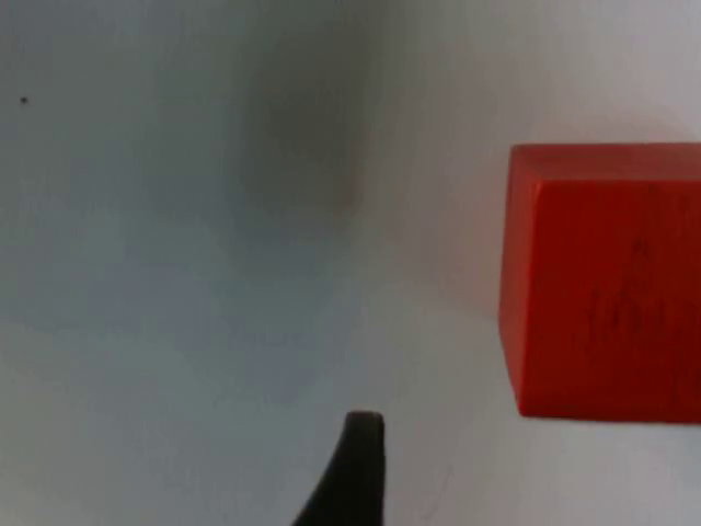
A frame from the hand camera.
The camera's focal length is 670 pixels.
Tell me how far into the scene the spot at (172,346) sits, measured from the camera. A rough figure will do. Spell it out.
Twenty-one centimetres.
Which is farther away in this picture, the spot at (428,461) or the cube at (602,279)?
The spot at (428,461).
Depth of the spot at (554,321) from the viewer? A rough figure will do. Spell it out.
Fourteen centimetres.
The spot at (16,430) or the spot at (221,195): which one is nearer the camera?
The spot at (221,195).
